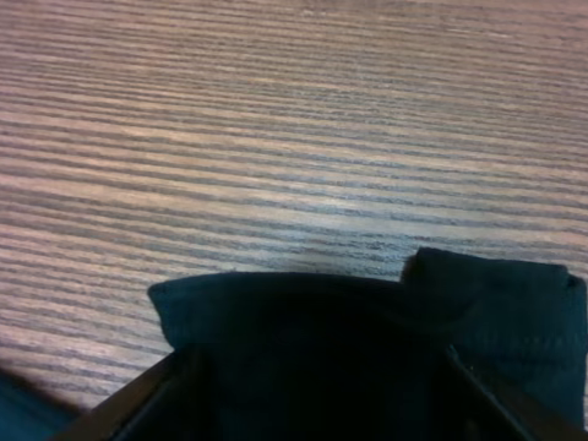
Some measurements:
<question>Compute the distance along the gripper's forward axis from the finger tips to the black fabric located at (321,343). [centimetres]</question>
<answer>Close to 0.6 centimetres.</answer>
